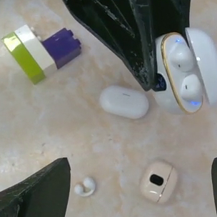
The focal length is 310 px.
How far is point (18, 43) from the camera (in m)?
0.39
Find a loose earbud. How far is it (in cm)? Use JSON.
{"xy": [85, 185], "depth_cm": 40.2}
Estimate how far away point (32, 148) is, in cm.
40.8
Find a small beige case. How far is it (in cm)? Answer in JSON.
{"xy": [158, 180], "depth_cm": 40.7}
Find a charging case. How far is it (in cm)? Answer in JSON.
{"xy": [188, 74], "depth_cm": 19.0}
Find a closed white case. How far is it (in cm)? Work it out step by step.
Location: (123, 101)
Edges: (100, 96), (149, 108)
Size in the image = sqrt((149 - 100)^2 + (108 - 96)^2) = 50 px
Real size ≈ 6.8 cm
Depth = focal length * real size / size in the image = 310 * 6.8 / 50 = 42.2 cm
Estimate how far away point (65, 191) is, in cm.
13.8
